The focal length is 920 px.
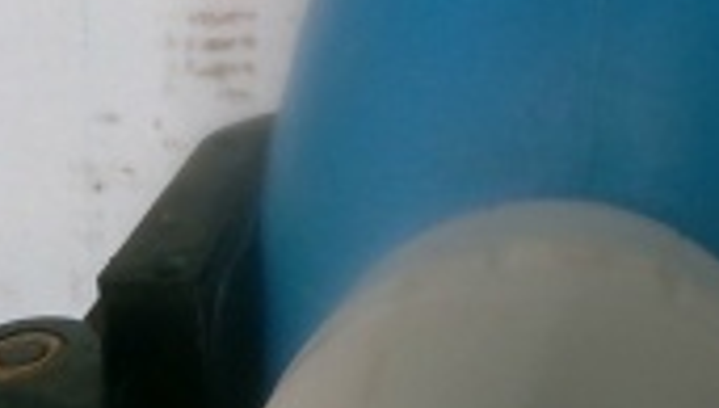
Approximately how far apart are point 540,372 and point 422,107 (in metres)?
0.027

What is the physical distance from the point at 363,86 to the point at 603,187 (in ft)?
0.076

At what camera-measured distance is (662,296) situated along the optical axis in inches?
2.32

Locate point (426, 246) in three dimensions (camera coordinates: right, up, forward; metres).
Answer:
(0.005, -0.003, 0.066)

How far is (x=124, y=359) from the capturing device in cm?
7.8

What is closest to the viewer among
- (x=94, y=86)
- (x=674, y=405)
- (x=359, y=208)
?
(x=674, y=405)

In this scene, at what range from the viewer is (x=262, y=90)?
39.4cm

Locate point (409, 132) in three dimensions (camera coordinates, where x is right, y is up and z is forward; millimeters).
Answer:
(4, 6, 76)

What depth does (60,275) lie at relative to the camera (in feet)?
1.433

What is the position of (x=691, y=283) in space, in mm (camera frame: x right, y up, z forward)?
(22, -5, 60)

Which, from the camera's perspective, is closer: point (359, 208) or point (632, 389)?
point (632, 389)

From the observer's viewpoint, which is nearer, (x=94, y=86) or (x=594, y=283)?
(x=594, y=283)

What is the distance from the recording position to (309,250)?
0.082m

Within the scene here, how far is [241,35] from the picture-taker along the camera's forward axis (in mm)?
390

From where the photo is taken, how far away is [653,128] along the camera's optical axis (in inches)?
2.79

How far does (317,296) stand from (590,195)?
25 millimetres

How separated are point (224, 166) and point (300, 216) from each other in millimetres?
17

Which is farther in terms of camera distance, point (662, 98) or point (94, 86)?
point (94, 86)

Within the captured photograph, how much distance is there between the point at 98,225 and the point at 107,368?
363mm

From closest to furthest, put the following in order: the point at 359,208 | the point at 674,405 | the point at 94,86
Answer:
the point at 674,405, the point at 359,208, the point at 94,86

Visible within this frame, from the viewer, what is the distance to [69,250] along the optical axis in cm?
43.2

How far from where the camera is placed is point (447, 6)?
7.7 cm
